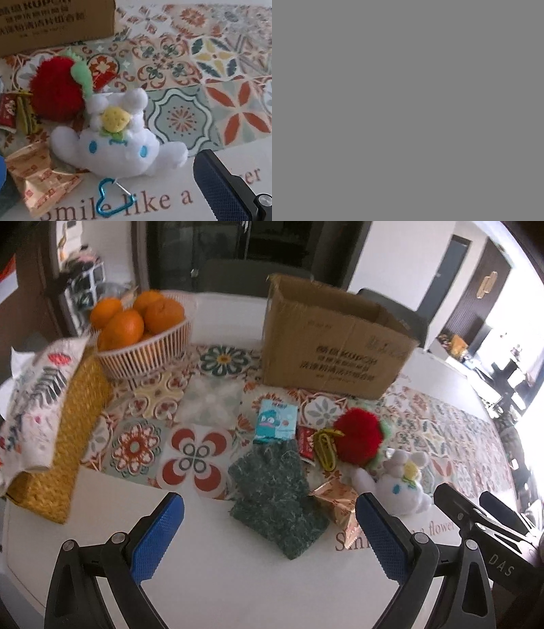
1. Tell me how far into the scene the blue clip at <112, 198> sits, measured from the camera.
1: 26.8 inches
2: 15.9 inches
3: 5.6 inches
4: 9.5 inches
4: 9.5 inches
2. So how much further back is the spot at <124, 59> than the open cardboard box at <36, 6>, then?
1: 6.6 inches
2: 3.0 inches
2: 3.0 inches
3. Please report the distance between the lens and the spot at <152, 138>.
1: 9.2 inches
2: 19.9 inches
1: 9.2 inches
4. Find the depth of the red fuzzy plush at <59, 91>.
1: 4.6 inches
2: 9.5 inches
2: 9.5 inches
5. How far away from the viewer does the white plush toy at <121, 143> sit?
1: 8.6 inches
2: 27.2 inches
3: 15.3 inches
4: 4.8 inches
1: 8.6 inches
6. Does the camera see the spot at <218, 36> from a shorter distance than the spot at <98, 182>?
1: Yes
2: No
2: No
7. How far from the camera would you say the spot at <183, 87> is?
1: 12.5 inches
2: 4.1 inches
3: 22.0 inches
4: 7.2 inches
1: 12.5 inches
